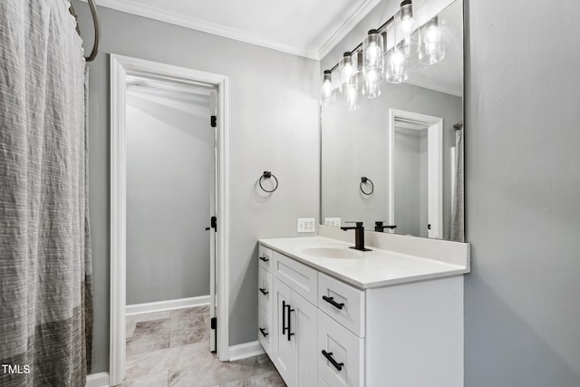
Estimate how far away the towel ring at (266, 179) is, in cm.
205.5
